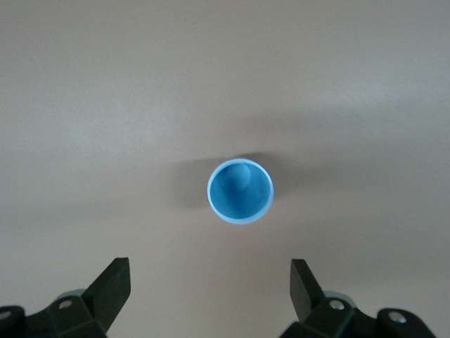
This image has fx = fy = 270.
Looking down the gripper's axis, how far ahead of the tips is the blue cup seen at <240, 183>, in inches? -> About 10 in, forward only.
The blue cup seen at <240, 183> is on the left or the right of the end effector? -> I'd say right.
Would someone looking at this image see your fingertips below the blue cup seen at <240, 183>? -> Yes.
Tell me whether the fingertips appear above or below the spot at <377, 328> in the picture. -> The fingertips appear above the spot at <377, 328> in the picture.
